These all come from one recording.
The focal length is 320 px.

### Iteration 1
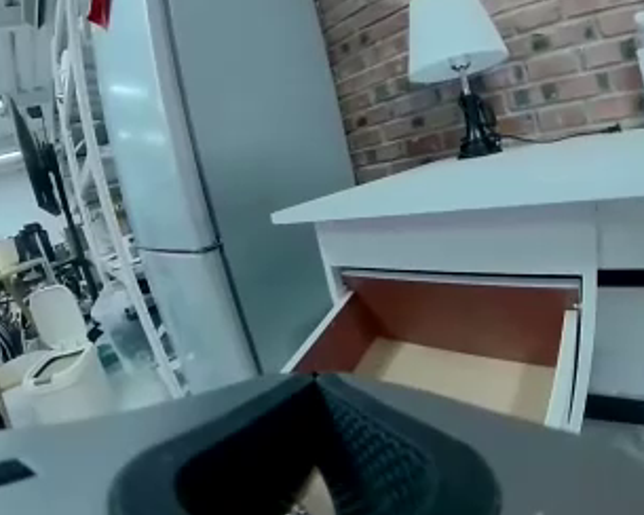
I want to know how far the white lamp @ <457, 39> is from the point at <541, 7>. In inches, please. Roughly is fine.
Roughly 11 inches

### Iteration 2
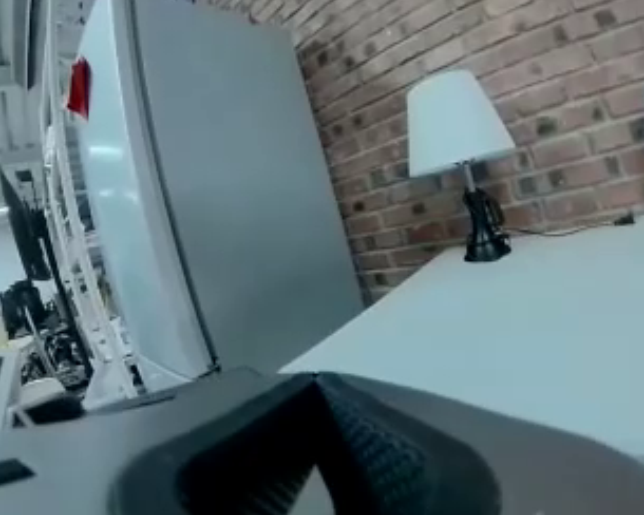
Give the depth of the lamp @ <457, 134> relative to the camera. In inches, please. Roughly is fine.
Roughly 20 inches
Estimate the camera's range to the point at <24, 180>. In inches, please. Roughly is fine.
Roughly 77 inches
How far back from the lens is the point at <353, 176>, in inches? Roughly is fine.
Roughly 37 inches
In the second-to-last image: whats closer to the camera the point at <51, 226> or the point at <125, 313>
The point at <125, 313>
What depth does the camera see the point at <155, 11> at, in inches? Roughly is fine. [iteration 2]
Roughly 21 inches
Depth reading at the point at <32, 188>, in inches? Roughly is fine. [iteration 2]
Roughly 80 inches
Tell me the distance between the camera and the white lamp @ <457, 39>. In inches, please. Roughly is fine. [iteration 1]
Roughly 19 inches
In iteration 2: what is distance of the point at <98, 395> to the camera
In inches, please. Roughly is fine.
Roughly 43 inches
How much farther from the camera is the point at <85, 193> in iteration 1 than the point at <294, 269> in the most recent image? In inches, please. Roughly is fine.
32 inches
